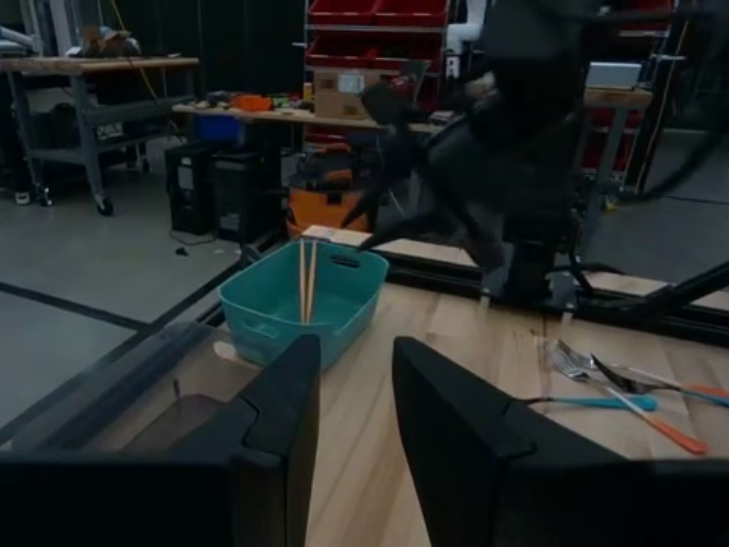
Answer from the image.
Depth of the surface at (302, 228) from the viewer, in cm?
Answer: ~284.9 centimetres
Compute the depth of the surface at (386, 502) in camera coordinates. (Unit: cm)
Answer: ~39.6 centimetres
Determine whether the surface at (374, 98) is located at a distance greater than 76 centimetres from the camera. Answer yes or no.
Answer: no
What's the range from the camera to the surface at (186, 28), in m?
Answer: ~4.007 metres
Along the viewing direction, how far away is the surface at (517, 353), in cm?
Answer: ~60.8 centimetres
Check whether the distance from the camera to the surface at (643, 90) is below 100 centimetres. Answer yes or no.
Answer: no
